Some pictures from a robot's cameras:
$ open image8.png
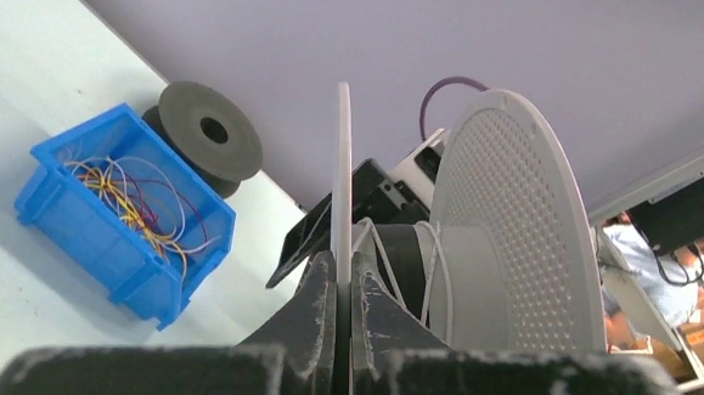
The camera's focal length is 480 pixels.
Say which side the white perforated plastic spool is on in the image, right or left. Right.
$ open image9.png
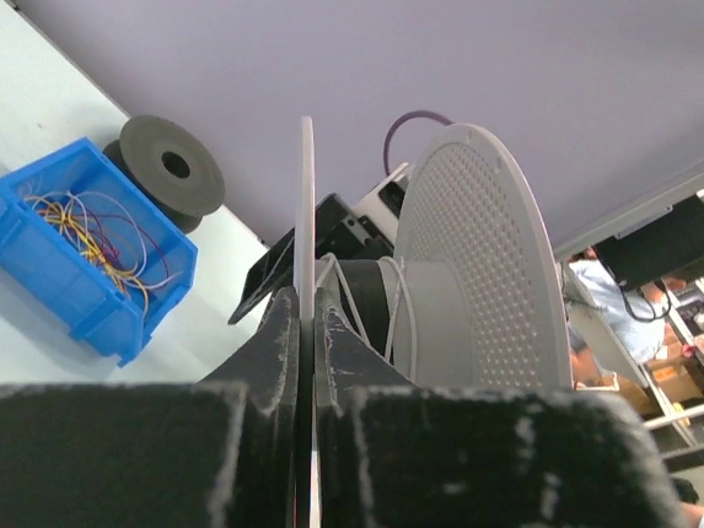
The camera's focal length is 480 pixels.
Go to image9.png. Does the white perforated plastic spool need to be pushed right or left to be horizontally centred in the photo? Left.
